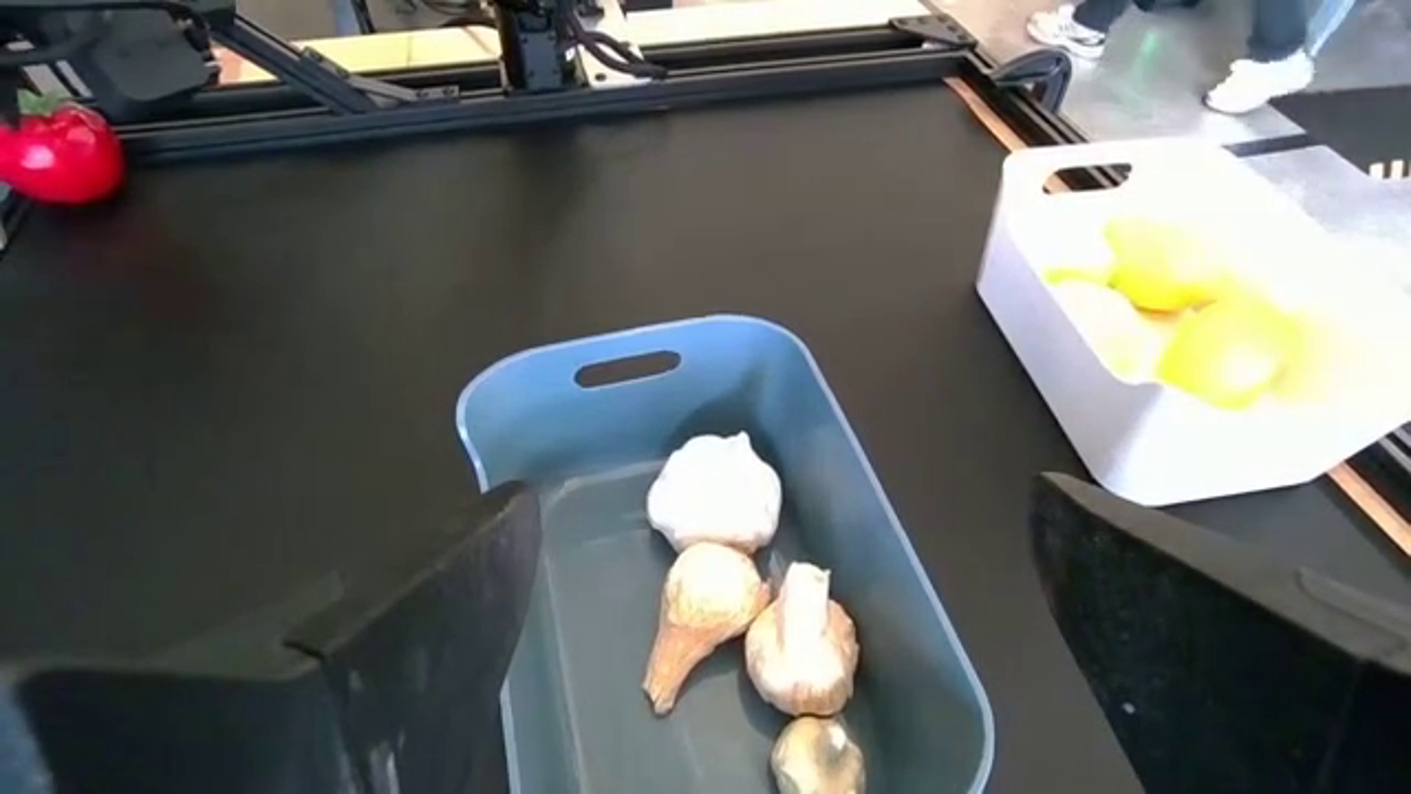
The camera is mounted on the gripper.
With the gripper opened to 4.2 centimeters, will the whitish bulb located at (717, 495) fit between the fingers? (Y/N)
N
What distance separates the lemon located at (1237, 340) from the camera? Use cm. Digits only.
35.9
